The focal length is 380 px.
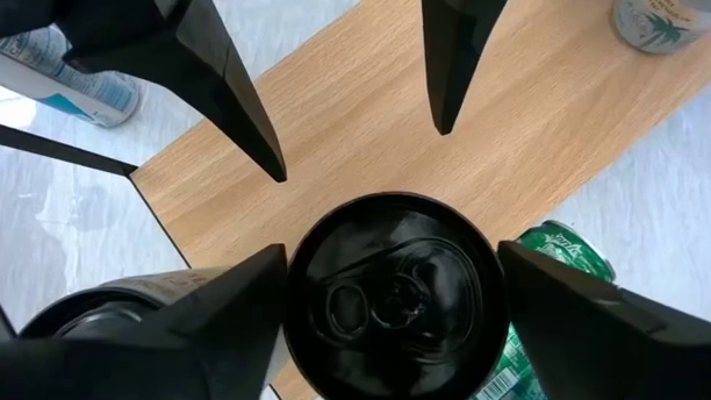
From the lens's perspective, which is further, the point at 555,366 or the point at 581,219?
the point at 581,219

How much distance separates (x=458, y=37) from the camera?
0.118m

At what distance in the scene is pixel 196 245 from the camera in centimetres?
25.1

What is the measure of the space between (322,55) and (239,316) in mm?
223

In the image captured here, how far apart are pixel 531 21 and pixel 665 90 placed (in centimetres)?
9.7

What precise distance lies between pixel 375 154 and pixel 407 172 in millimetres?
24

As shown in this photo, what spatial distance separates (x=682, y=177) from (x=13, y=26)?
377 millimetres

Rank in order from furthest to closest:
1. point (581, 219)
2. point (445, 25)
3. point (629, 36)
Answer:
point (581, 219) → point (629, 36) → point (445, 25)

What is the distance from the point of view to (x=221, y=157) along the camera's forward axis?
254 millimetres

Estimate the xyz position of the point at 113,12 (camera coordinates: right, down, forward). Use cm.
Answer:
(-5.6, -4.3, 8.5)

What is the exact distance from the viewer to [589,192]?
0.281 m

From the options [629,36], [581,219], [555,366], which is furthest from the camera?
[581,219]

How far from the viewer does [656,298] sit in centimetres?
27.0

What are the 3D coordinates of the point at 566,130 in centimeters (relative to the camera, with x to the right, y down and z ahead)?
(13.8, -4.5, 24.1)

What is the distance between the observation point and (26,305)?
303mm

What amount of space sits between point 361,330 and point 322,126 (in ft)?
0.582

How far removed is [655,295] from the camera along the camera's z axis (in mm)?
270

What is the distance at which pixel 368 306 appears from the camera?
0.097 m

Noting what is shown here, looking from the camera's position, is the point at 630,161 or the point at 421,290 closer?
the point at 421,290

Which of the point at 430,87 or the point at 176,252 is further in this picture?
the point at 176,252

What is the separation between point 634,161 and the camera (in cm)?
28.1

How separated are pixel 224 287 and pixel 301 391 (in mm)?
196

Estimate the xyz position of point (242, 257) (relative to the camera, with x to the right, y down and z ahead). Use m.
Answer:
(-0.075, 0.038, 0.248)
